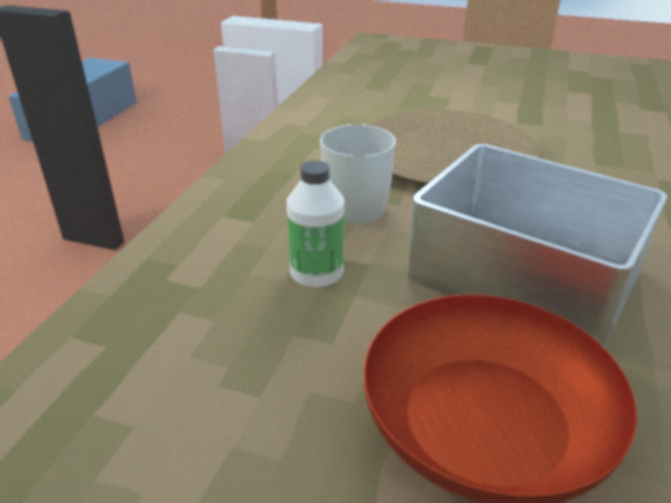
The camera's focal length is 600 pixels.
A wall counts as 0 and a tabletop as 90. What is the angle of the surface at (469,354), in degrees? 64
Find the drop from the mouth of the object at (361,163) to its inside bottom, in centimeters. 9.4
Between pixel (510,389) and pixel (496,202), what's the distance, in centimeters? 29.4
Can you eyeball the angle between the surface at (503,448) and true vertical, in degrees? 90
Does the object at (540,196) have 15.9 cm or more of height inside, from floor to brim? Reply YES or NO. NO
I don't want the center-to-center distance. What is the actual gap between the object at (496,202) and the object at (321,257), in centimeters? 7.3
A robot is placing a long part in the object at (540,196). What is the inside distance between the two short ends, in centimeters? 20.8
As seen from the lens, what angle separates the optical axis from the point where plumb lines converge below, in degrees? 55
